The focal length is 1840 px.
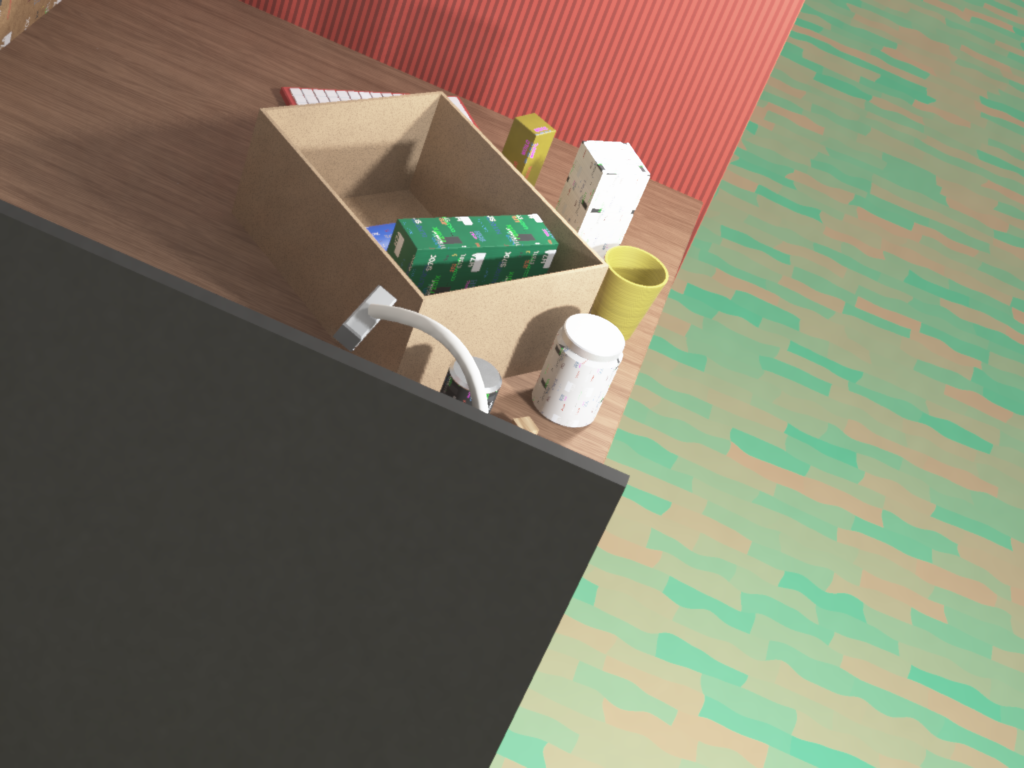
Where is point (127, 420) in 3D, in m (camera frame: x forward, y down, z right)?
(1.939, 0.039, -0.406)

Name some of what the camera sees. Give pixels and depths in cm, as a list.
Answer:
- jar [578, 370]: 230.7 cm

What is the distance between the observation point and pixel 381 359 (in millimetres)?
2279

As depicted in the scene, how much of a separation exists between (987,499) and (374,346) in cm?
184.9

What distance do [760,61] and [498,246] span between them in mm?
664

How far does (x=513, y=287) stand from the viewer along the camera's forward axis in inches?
89.77

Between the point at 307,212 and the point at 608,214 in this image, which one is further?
the point at 608,214

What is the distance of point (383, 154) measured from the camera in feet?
8.50

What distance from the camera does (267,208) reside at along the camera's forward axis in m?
2.42

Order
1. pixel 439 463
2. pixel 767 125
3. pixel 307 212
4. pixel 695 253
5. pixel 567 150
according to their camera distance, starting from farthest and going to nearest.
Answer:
pixel 767 125
pixel 695 253
pixel 567 150
pixel 307 212
pixel 439 463

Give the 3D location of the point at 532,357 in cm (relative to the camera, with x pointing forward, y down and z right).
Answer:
(241.3, -3.5, 2.7)

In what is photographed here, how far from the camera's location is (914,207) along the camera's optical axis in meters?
4.58

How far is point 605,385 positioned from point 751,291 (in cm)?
176.2

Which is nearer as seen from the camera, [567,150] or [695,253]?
[567,150]

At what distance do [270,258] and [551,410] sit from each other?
1.414 ft

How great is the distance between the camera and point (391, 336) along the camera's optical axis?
2253mm

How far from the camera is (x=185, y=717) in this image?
2171mm

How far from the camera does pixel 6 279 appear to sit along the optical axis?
6.161ft
